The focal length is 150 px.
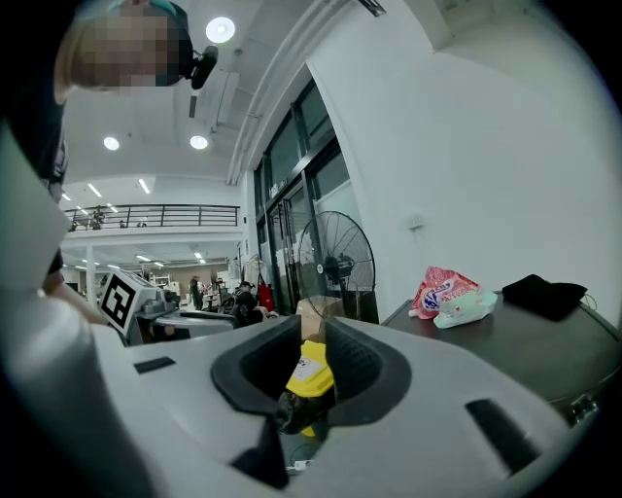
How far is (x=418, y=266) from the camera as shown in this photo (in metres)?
0.79

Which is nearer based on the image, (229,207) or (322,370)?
(322,370)

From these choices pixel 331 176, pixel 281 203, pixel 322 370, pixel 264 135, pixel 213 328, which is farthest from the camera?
pixel 264 135

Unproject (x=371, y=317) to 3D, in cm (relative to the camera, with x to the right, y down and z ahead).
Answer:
(69.5, 86.7, 156.0)

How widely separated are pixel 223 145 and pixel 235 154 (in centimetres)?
55.0

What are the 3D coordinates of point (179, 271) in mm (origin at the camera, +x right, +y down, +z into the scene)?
(-4744, 965, 4055)

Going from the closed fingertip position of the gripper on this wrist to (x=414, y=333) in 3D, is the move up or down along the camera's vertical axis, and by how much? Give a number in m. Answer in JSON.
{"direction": "down", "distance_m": 0.192}

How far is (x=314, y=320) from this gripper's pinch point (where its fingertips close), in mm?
1408

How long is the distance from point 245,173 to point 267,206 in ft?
7.72

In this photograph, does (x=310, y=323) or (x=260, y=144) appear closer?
(x=310, y=323)

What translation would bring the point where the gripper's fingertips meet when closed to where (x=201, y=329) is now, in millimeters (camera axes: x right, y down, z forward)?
(-128, 49, 30)

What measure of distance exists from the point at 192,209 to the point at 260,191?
252.5cm

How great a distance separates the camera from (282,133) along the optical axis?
323.0cm

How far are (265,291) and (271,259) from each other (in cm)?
75.5

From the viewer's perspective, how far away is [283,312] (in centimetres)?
311.9

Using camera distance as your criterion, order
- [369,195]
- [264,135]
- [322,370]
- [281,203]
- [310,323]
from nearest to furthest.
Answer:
[322,370] < [369,195] < [310,323] < [281,203] < [264,135]

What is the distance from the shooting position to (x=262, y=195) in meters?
4.05

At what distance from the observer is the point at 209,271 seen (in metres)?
4.68

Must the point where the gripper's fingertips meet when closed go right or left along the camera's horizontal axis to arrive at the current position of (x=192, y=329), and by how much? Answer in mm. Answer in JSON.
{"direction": "left", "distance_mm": 138}

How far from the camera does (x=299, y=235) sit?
2516 millimetres

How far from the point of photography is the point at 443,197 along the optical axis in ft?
2.11

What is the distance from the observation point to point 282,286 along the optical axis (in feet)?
10.28

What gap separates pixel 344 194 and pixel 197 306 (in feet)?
12.78

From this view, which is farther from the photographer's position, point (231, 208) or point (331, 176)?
point (231, 208)

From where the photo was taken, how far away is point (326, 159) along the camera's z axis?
1982mm

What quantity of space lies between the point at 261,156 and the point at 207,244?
3517 millimetres

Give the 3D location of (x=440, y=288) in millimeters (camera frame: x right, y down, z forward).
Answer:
(375, 129, 339)
